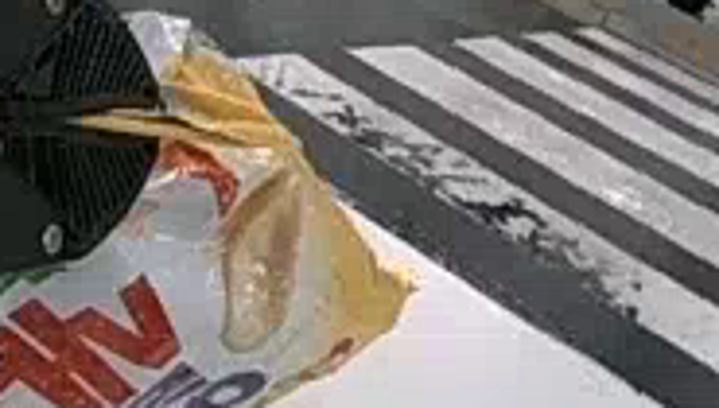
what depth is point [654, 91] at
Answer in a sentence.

The camera is 5.07 meters from point [654, 91].

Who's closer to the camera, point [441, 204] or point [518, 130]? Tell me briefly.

Point [441, 204].

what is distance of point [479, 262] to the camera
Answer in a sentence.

I'd say 2.36 meters.

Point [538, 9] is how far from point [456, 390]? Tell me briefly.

Somewhere around 5.93 meters.

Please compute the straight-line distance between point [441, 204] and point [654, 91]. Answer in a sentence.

I'd say 3.02 meters.

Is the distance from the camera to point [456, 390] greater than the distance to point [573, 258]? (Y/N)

N

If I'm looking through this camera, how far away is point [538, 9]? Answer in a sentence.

The depth is 6.10 meters.

